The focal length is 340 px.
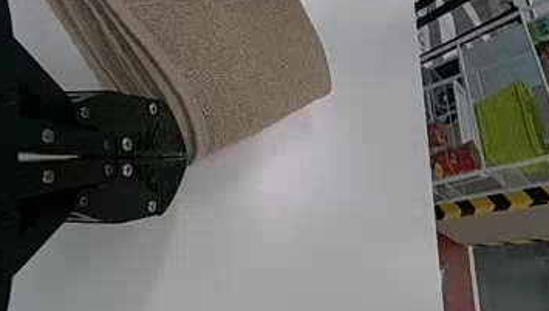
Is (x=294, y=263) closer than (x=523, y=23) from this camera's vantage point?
Yes

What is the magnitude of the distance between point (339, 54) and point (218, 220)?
0.905 ft

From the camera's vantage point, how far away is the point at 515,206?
180.4 cm

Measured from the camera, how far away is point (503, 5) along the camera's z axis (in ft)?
25.052

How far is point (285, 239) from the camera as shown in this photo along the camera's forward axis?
0.897 ft

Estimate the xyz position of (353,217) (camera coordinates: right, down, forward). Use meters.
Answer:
(0.082, 0.064, 0.342)

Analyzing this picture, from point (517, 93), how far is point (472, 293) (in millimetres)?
1874

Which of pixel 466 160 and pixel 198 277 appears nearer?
pixel 198 277

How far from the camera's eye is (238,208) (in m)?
0.252

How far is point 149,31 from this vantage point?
21.1 cm

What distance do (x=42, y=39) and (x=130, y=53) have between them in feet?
0.147

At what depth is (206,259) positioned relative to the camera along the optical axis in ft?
0.735

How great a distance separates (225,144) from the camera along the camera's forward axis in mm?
233

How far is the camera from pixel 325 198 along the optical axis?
32.2cm

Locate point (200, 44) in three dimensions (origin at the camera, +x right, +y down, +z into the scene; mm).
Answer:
(-52, -78, 239)

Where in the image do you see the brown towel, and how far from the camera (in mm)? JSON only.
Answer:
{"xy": [237, 56], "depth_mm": 259}

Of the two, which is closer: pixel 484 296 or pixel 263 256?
pixel 263 256

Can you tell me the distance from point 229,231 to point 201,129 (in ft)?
0.251
